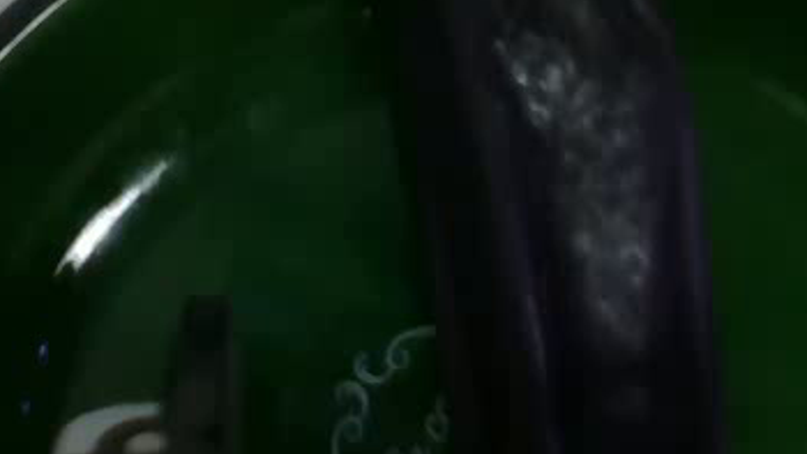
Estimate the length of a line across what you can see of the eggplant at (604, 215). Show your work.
True size ≈ 3.9 cm
Edges: (431, 236), (698, 204)
Apparent size = √((698 − 431)² + (236 − 204)²) = 269 px
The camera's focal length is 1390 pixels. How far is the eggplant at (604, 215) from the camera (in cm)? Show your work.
Depth = focal length × true size / apparent size = 1390 × 3.9 / 269 = 20.2 cm
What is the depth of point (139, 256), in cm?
22.7
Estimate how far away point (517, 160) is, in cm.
19.4
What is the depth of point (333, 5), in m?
0.23
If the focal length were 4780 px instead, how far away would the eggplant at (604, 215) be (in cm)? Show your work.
Depth = focal length × true size / apparent size = 4780 × 3.9 / 269 = 69.3 cm
